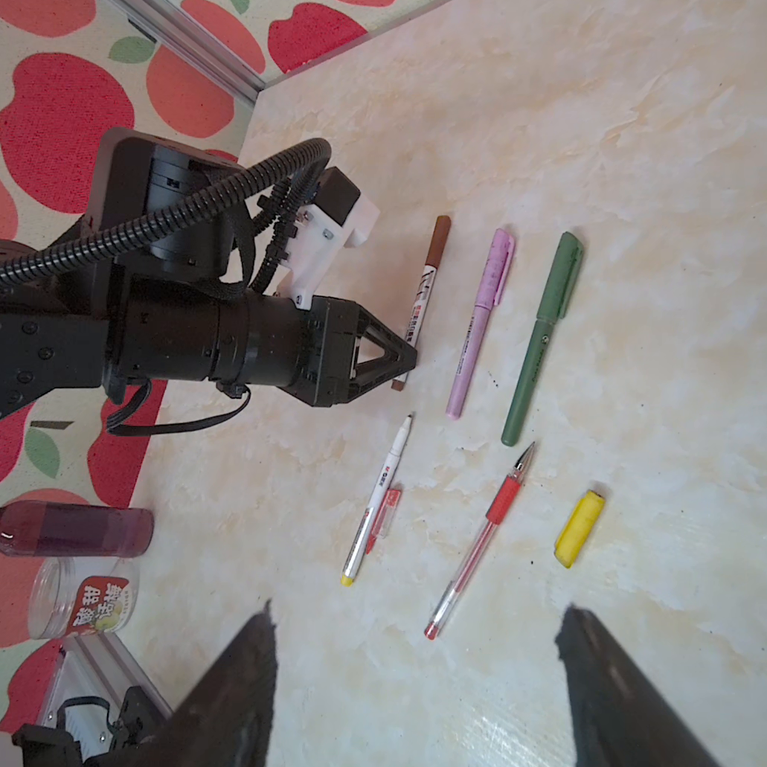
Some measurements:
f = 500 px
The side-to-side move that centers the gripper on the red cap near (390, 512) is 17 millimetres left.
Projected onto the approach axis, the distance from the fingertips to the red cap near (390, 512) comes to 227 millimetres.
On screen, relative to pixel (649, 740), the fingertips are higher.
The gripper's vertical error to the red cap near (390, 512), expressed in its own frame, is 186 millimetres down.
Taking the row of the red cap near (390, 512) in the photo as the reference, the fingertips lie below it.
